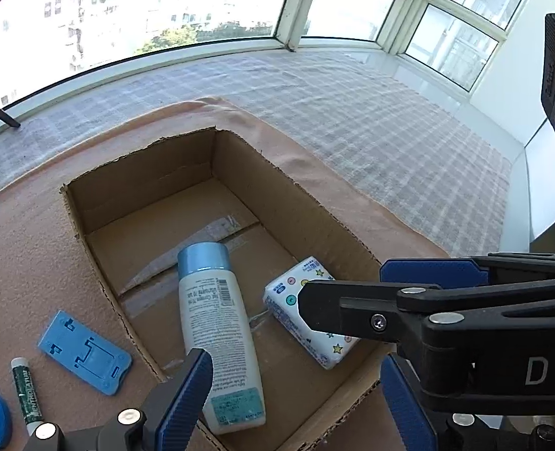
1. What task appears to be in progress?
Placing items into or removing them from a box.
2. Which is the more faraway one, the point at x=194, y=278 or the point at x=466, y=362?
The point at x=194, y=278.
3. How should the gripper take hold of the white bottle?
It should grasp the bottle firmly across the sides of its body, without squeezing too hard.
4. If you measured from the camera, how much farther would the point at x=135, y=315 be than the blue phone stand @ x=85, y=351? (Unit: cm)
3.7 centimeters.
5. Depth check: is the point at x=218, y=267 in front of the open cardboard box @ x=143, y=179 from the camera's point of view?
Yes.
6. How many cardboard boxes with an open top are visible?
There is one open-topped cardboard box.
